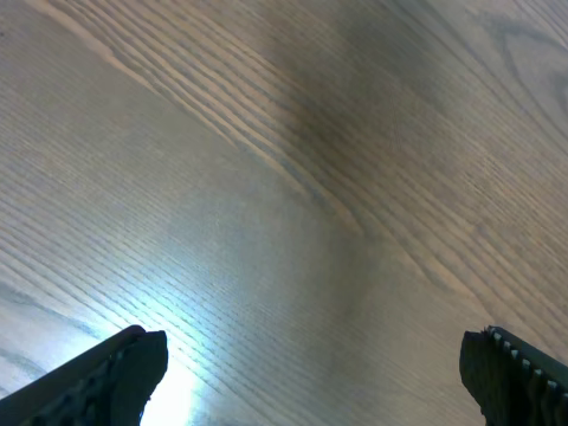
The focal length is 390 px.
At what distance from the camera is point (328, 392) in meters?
0.340

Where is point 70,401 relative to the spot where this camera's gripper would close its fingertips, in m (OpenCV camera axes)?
(-0.044, -0.002, -0.027)

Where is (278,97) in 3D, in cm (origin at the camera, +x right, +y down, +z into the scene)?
(-0.4, -10.3, 34.4)

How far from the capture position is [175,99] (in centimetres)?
33.4

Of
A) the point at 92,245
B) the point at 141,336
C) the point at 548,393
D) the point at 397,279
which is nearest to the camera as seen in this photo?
the point at 548,393

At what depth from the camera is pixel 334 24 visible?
351 mm

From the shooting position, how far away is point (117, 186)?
32.7 cm

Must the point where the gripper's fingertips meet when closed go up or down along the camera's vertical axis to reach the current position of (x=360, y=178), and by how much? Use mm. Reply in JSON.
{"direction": "up", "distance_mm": 66}

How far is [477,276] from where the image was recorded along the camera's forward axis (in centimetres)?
35.9

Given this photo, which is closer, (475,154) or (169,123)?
(169,123)

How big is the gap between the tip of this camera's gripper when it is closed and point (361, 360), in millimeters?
276

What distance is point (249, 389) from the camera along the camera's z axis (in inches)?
13.12

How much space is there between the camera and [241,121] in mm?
339

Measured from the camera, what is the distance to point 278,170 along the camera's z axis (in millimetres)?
341

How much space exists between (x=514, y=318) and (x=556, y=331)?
52 millimetres

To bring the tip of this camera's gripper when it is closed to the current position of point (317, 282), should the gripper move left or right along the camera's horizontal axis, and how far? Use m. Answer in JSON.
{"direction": "right", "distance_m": 0.023}

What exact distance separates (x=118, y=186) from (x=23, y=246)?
85 mm

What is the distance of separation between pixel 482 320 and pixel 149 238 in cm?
31.6

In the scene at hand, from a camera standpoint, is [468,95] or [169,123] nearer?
[169,123]

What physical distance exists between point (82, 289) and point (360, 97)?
28.8 centimetres

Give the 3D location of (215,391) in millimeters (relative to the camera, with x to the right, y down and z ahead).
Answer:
(-57, 151, 330)

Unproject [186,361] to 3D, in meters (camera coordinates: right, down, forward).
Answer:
(-0.081, 0.124, 0.329)

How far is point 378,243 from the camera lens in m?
0.349

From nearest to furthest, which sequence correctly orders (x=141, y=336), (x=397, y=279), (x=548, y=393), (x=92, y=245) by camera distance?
(x=548, y=393) < (x=141, y=336) < (x=92, y=245) < (x=397, y=279)

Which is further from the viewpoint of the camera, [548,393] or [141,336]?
[141,336]

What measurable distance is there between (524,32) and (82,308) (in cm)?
48.9

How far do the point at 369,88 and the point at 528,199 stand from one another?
0.197m
